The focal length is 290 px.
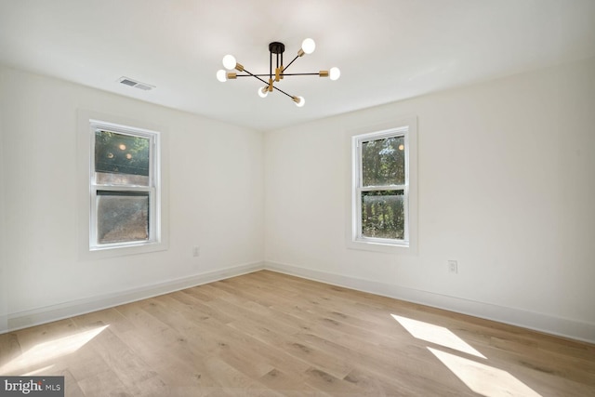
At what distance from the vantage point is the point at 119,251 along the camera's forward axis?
341 cm

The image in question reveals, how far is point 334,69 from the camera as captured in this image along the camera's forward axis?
222 cm

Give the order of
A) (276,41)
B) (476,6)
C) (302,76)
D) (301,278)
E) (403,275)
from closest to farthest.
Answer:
1. (476,6)
2. (276,41)
3. (302,76)
4. (403,275)
5. (301,278)

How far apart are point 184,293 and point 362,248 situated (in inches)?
95.8

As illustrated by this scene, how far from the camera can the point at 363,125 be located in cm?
395

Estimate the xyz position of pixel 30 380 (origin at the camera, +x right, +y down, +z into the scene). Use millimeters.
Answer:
(-1808, 1233, 1943)

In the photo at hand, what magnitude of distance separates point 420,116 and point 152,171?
3.48 meters

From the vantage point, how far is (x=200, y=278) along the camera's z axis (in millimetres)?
4168

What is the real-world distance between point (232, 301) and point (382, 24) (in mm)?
3160

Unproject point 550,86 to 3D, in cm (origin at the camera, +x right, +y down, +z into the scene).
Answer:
(236, -104, 268)

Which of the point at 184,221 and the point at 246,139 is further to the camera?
the point at 246,139

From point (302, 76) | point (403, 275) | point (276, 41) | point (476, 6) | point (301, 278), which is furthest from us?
point (301, 278)

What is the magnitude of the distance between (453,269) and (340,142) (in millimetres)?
2176

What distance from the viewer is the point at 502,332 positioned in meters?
2.65

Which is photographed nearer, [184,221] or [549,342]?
[549,342]

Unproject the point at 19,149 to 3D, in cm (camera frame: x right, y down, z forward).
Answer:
(-265, -47, 275)

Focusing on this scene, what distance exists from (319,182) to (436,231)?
1.80m

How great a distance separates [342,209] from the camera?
13.6 ft

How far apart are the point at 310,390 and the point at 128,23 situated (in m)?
2.81

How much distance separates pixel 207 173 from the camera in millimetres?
4352

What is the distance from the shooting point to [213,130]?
443 centimetres

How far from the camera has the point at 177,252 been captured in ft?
13.0

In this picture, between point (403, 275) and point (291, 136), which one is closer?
point (403, 275)
